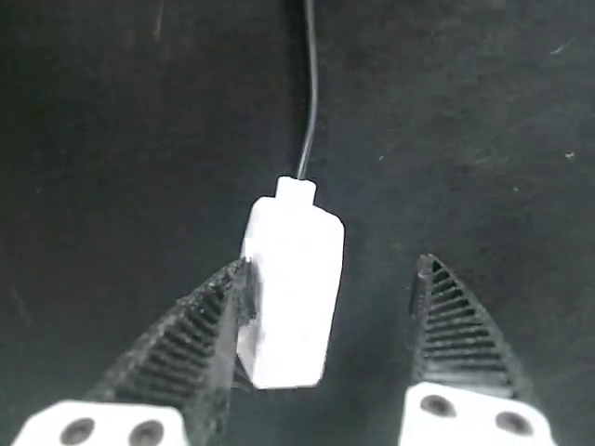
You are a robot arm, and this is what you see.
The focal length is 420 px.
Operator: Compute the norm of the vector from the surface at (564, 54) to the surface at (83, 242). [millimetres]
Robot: about 156 mm
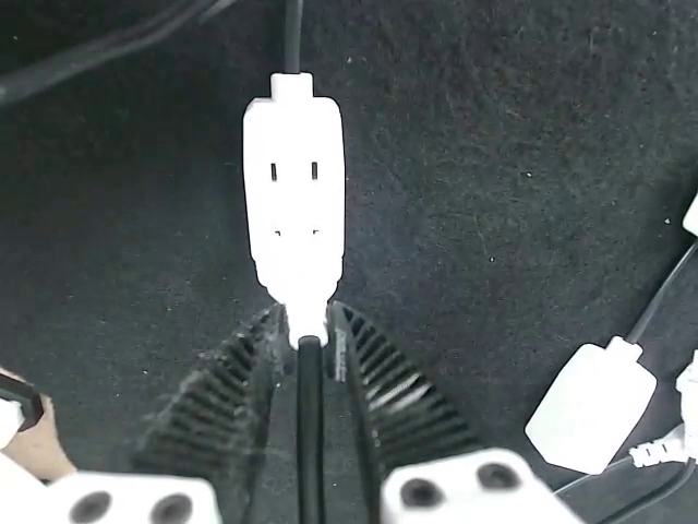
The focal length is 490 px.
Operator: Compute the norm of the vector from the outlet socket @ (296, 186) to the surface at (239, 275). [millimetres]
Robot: about 57 mm
